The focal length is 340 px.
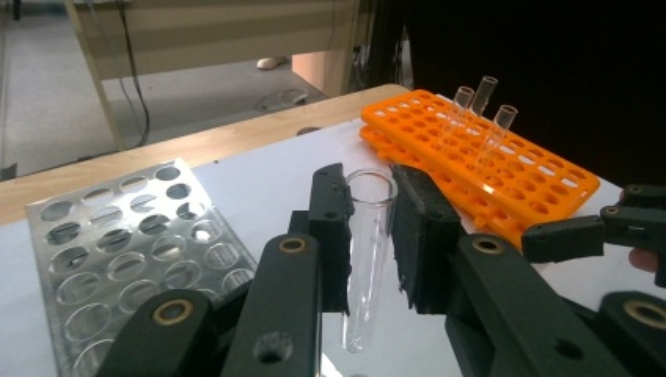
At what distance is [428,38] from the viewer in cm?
135.9

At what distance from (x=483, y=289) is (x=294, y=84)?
2304 millimetres

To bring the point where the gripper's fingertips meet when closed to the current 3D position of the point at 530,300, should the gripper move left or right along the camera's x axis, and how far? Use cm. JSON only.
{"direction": "right", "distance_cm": 2.3}

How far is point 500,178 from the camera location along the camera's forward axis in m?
0.331

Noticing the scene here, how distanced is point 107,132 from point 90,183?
1.492 meters

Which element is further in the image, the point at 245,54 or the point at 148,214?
the point at 245,54

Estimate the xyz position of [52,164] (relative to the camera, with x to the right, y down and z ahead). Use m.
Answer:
(-1.161, -0.102, 1.400)

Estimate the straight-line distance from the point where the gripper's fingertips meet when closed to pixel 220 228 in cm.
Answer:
13.8

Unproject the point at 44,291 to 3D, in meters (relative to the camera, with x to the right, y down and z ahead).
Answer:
(-0.152, 0.054, 0.178)

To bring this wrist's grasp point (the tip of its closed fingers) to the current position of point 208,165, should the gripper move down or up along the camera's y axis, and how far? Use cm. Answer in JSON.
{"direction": "up", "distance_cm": 2.8}

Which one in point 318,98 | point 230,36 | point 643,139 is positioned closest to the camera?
point 643,139

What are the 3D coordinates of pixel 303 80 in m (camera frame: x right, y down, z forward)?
(-0.194, -0.726, 2.294)

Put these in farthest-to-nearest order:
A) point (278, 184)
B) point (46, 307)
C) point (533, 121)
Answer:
1. point (533, 121)
2. point (278, 184)
3. point (46, 307)

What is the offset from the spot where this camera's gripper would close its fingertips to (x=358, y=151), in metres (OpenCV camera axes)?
(0.023, -0.049, 0.322)

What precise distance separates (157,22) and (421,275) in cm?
149.6

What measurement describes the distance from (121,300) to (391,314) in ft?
0.603

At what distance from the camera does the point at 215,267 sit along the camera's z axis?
19.6cm

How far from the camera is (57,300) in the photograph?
17.4cm

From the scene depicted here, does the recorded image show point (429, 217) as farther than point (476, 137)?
No

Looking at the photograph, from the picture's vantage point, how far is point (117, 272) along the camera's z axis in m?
0.188

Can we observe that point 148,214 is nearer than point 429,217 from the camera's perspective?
No

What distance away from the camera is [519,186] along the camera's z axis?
0.326 metres

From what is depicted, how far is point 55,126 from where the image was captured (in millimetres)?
1616

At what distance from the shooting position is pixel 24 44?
2.344 m

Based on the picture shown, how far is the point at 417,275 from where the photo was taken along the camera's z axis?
8.3cm

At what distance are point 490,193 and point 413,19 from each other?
4.272 feet

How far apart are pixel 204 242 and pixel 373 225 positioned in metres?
0.146
